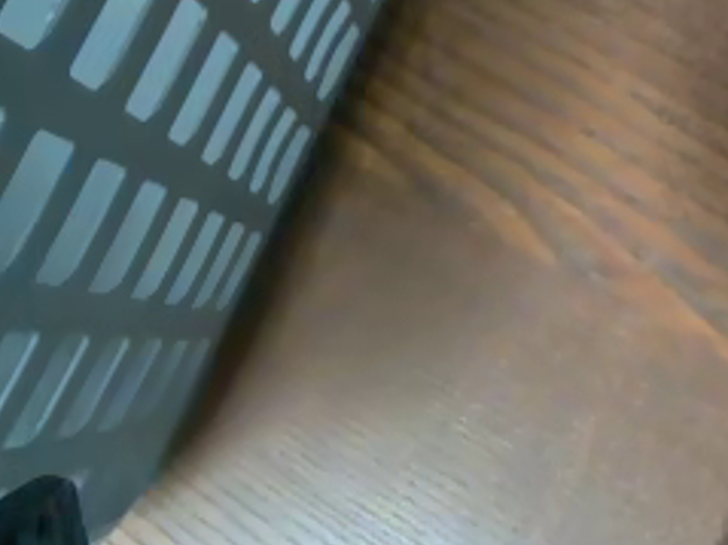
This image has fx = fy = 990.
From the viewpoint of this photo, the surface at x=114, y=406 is 29.7 cm away.
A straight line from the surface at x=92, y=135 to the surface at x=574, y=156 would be 18.5 cm long.
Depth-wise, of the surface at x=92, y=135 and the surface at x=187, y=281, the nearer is the surface at x=92, y=135.
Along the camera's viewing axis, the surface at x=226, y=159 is 28.7 cm out.
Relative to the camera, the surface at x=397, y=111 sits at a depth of 36.0 cm.
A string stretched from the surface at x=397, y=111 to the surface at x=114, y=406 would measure 14.2 cm.
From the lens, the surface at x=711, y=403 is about 32.1 cm away.
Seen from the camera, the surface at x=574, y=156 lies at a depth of 34.2 cm.
